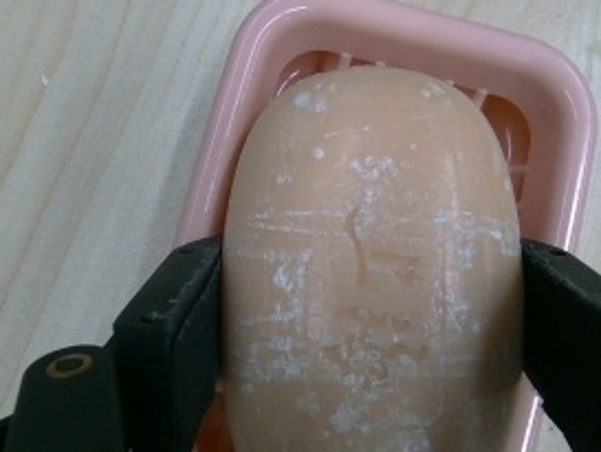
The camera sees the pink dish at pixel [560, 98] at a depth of eleven centimetres.
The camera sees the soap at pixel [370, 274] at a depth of seven centimetres.
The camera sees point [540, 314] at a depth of eight centimetres.
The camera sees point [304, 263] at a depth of eight centimetres.
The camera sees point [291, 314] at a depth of eight centimetres.
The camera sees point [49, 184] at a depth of fourteen centimetres.
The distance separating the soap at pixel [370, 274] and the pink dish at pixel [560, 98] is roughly seven centimetres.
